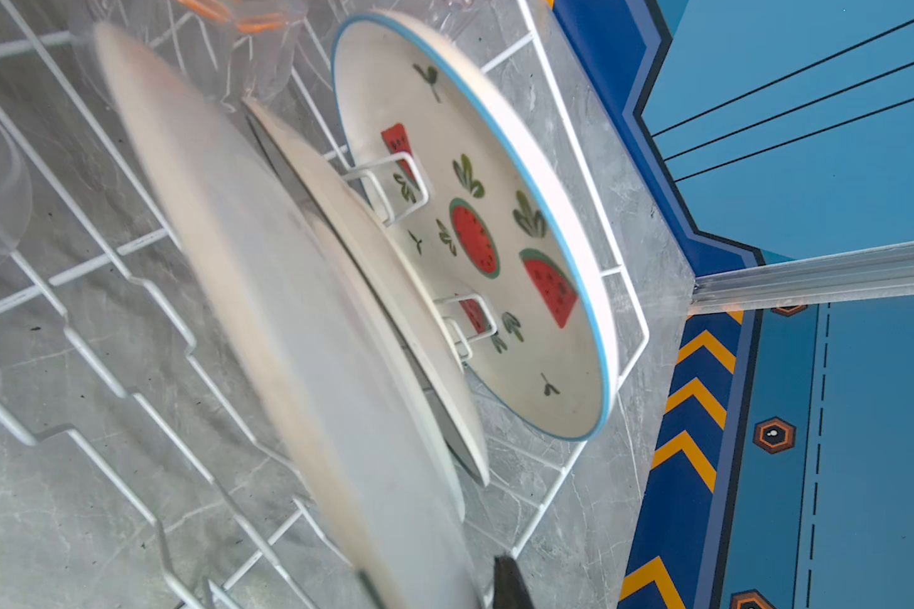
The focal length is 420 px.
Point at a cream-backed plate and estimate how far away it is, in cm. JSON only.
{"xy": [494, 240], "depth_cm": 16.0}
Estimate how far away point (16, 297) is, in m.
0.183
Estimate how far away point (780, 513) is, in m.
0.477
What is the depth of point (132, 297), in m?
0.209
